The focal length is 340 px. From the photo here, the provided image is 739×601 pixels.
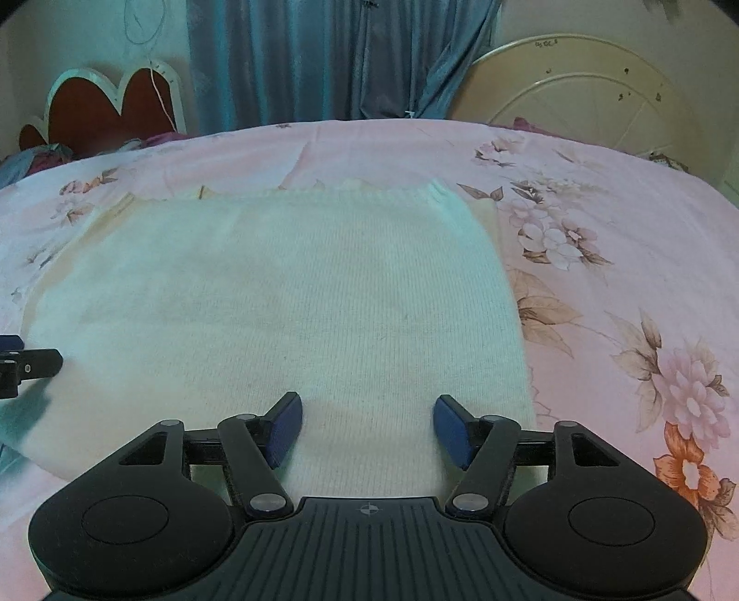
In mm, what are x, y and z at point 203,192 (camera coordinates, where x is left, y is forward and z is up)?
(173, 314, 134)

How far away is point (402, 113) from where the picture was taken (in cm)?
135.3

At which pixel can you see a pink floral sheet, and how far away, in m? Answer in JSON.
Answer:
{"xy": [623, 258], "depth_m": 0.254}

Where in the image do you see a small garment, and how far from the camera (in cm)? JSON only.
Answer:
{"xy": [287, 304], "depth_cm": 20.4}

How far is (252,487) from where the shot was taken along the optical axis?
0.204ft

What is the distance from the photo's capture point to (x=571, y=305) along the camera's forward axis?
8.53 inches

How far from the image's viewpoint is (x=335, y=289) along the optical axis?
21.3 cm

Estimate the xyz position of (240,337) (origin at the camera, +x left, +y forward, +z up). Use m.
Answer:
(0.073, 0.186, -0.010)

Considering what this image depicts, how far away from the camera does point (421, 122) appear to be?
45.4 centimetres

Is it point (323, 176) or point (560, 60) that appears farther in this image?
point (560, 60)

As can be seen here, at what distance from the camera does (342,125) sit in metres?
0.443

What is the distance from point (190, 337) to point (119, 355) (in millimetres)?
53

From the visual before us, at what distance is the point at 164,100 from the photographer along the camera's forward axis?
47.81 inches

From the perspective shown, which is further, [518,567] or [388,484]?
[388,484]

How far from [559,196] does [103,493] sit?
422 mm

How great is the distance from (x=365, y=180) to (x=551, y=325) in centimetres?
22.4

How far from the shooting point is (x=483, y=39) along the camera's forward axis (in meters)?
1.053

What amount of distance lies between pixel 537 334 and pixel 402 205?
0.159 m

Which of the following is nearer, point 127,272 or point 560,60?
point 127,272
